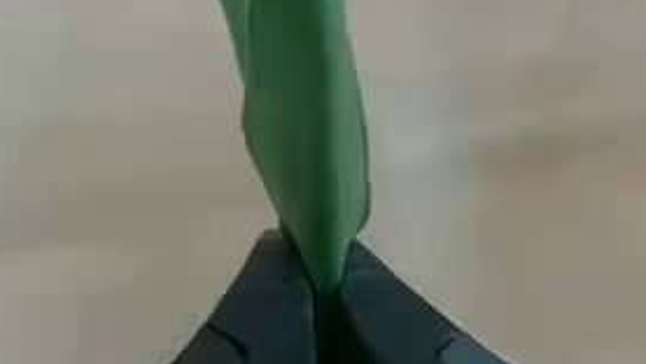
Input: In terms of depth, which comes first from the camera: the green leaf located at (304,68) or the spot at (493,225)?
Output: green leaf located at (304,68)
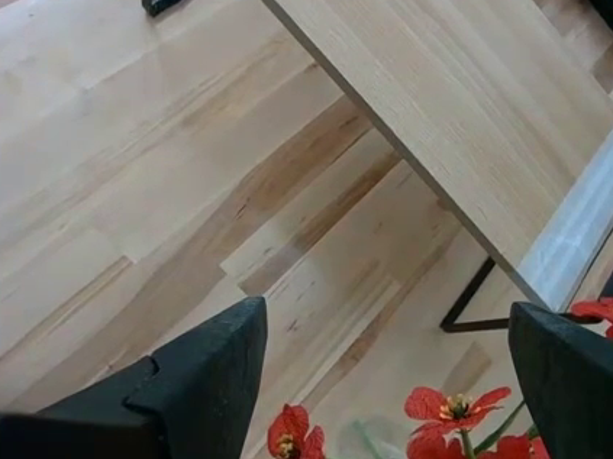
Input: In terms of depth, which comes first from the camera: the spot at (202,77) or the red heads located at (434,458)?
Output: red heads located at (434,458)
